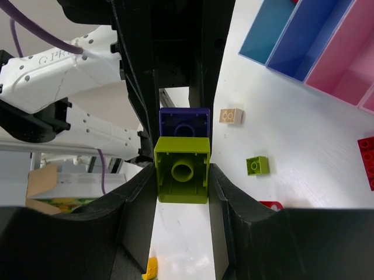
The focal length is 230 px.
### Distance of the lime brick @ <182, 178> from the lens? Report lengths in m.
roughly 0.135 meters

